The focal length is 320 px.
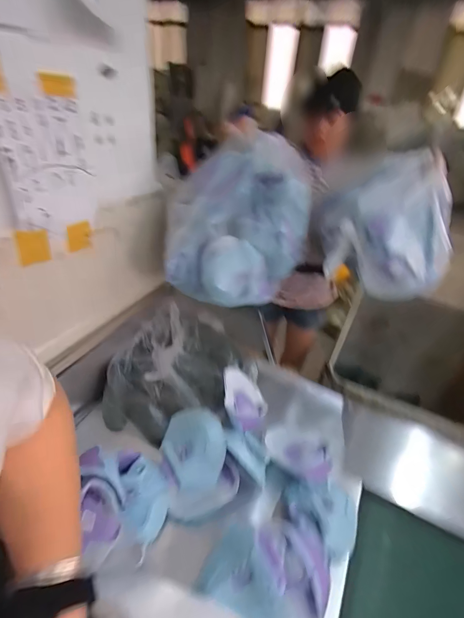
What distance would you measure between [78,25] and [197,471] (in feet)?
2.925

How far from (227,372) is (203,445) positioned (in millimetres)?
216

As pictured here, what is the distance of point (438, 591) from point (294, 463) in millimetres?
356

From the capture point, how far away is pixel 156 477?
661mm

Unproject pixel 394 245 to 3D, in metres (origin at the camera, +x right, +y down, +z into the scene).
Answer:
(0.384, -0.151, 0.768)

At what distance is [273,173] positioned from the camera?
0.707m

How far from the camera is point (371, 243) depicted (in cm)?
77.9

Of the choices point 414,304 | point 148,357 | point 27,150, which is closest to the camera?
point 27,150

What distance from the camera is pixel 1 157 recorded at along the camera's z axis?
1.614 feet

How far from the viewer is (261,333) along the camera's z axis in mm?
1015

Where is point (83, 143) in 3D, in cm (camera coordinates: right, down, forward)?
(-28.4, -31.7, 62.1)

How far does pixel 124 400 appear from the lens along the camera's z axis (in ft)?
2.636

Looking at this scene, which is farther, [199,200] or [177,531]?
[199,200]

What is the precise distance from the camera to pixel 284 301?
4.173ft

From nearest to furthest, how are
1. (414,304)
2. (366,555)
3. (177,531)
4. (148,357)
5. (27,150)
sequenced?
(27,150)
(177,531)
(366,555)
(148,357)
(414,304)

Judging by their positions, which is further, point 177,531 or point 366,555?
point 366,555

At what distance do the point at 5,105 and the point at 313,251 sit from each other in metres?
0.878

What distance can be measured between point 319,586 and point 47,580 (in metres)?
0.487

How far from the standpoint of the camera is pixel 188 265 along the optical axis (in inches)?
29.17

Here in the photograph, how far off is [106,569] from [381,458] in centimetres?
75.1

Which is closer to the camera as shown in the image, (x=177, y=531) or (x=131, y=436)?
(x=177, y=531)

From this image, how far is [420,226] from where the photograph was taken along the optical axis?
795 mm

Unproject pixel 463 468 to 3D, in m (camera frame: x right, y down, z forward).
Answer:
(0.597, 0.413, 0.838)
